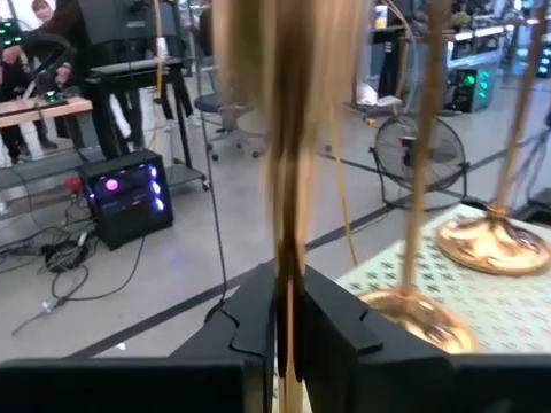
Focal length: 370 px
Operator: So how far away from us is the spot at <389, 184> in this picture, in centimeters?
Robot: Approx. 273 cm.
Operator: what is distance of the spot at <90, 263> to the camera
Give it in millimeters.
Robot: Approx. 2067 mm.
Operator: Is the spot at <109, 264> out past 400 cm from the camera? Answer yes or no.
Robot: No.
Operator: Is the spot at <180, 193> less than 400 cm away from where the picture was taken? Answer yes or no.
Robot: Yes.
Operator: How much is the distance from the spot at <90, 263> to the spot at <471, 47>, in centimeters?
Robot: Approx. 455 cm.
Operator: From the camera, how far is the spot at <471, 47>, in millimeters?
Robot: Approx. 4396 mm.
